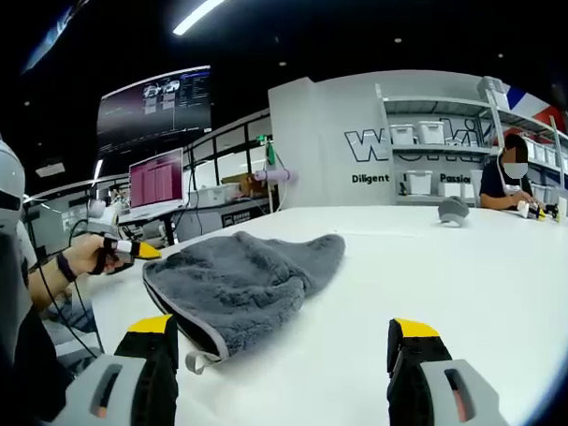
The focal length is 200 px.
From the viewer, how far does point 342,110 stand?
8.159ft

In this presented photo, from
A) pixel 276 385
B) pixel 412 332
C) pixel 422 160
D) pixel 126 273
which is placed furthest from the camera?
pixel 422 160

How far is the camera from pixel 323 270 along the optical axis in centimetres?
28.7

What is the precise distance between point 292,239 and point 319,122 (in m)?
2.52

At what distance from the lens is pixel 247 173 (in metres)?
2.91

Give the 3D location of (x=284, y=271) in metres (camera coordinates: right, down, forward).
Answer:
(0.000, 0.073, 0.242)

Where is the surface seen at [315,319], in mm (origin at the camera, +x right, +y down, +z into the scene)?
(37, 121, 200)

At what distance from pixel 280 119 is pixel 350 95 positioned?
1120mm

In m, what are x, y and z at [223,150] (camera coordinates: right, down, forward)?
(-1.401, -1.469, 4.281)

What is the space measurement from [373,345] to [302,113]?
2964 millimetres

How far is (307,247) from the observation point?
0.37 meters

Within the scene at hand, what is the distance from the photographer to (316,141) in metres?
2.63

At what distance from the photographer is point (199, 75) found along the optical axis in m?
0.67

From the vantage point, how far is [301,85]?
2.54m

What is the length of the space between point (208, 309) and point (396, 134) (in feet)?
7.43

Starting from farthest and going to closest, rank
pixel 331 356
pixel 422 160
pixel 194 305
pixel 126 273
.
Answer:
pixel 422 160 → pixel 126 273 → pixel 194 305 → pixel 331 356

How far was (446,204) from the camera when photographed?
1.554 ft

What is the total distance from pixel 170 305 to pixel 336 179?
9.019 feet

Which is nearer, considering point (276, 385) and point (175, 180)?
point (276, 385)

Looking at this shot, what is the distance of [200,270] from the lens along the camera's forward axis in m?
0.31

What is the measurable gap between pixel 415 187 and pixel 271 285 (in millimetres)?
2237
